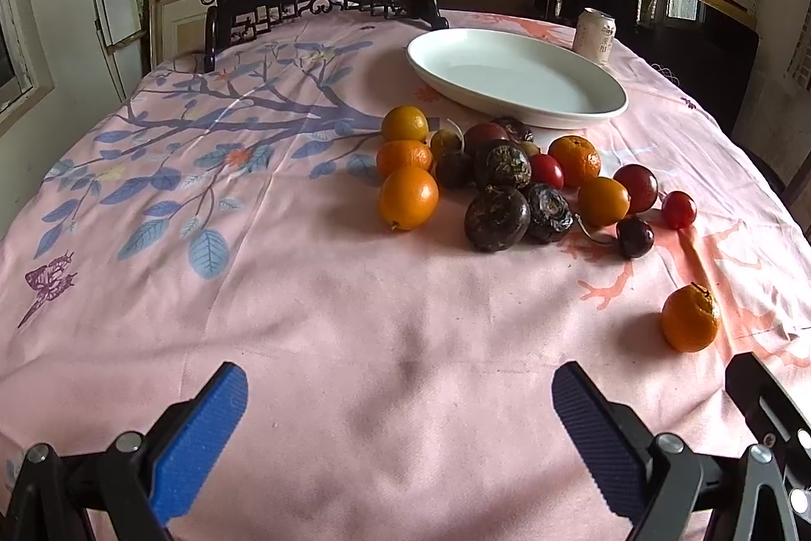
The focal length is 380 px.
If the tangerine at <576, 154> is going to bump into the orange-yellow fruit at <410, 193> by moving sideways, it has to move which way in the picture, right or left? left
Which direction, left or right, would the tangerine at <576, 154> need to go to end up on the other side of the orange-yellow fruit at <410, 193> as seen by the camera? left
